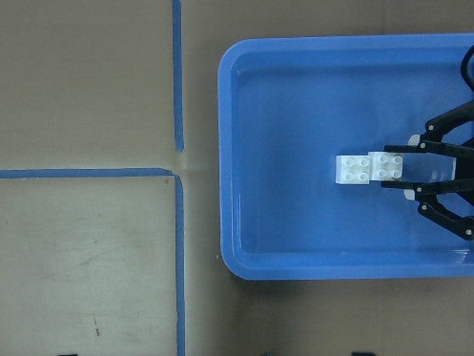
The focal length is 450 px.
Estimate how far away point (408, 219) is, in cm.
49.6
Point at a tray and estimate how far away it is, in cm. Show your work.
Position in the image: (304, 101)
Endpoints: (350, 37), (354, 277)
Size in pixels = sqrt((354 - 350)^2 + (277 - 37)^2) = 240 px
Physical size: about 24.4 cm
Depth = focal length * physical size / size in pixels = 450 * 24.4 / 240 = 45.8 cm
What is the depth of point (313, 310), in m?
0.505
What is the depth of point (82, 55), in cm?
49.2
